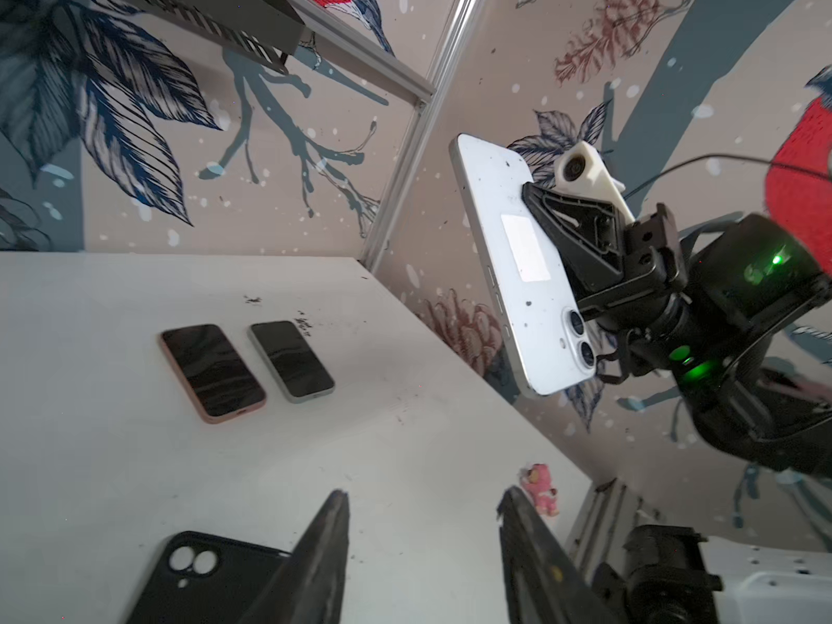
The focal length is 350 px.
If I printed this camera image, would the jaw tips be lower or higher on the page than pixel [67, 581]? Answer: higher
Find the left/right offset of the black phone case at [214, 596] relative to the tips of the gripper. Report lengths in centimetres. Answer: 16.1 cm to the left
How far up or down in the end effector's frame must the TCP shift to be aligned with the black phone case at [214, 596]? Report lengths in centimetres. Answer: 22.7 cm down
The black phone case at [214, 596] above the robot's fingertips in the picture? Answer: no
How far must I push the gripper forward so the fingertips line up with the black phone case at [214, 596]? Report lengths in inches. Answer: 3.6 in
